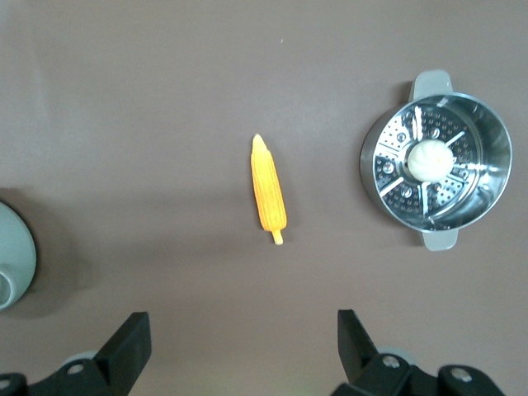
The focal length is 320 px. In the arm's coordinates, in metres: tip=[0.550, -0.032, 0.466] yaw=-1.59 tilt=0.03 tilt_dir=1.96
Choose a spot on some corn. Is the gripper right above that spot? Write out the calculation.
Corn: at (268, 195)
Spot straight below the gripper: (263, 202)
Error right in the picture: about 0.010 m
Error up in the picture: about 0.013 m
Picture right, in the arm's axes = (cos(yaw), sin(yaw)) = (cos(-1.59), sin(-1.59)) = (-0.019, -1.000)
Picture up, in the arm's axes = (-sin(yaw), cos(yaw)) = (1.000, -0.019)
Move = error right * picture right + error up * picture up = 0.010 * (-0.019, -1.000) + 0.013 * (1.000, -0.019) = (0.013, -0.010) m
Goal = tip + move = (0.550, -0.032) + (0.013, -0.010) = (0.563, -0.042) m
Length of the move = sqrt(0.013^2 + (-0.010)^2) = 0.016 m
Lined up (within 0.02 m)? 0.016 < 0.02, so yes
